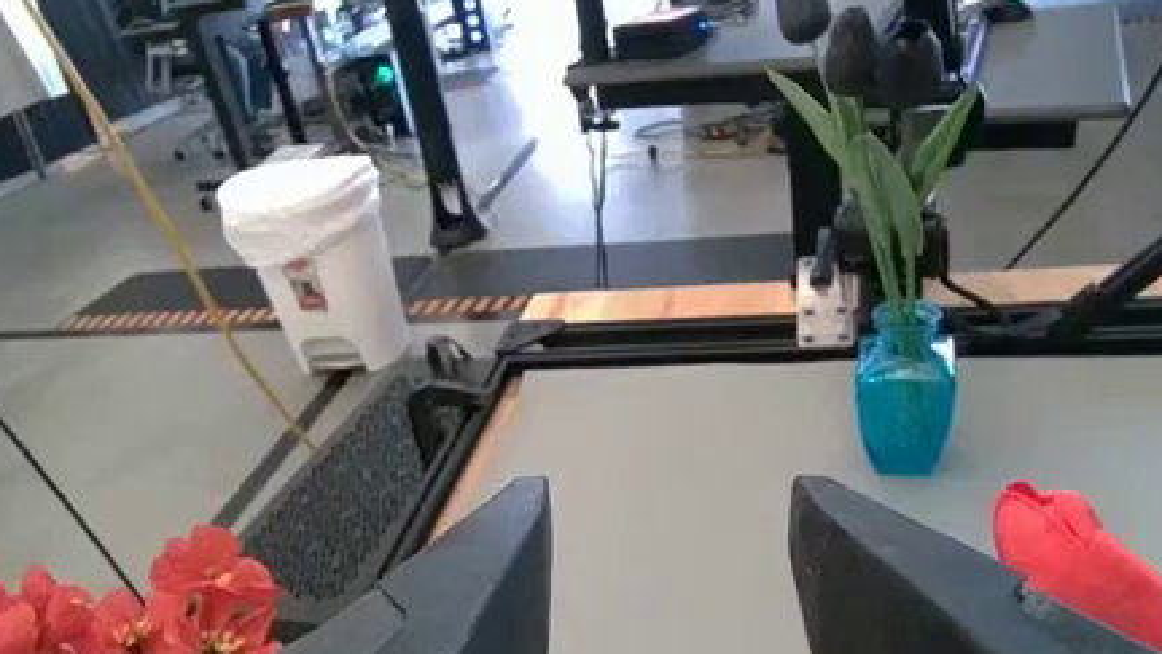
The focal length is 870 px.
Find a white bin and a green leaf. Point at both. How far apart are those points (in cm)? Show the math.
White bin: at (302, 222), depth: about 234.6 cm
Green leaf: at (923, 160), depth: about 58.3 cm
Gap in the image plane: about 104.5 cm
Depth gap = 234.6 - 58.3 = 176.3 cm
Straight-line distance = sqrt(gap in the image plane^2 + depth gap^2) = sqrt(104.5^2 + 176.3^2) = 204.9 cm
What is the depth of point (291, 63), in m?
4.224
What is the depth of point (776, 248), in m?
2.913
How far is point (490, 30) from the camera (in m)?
5.651
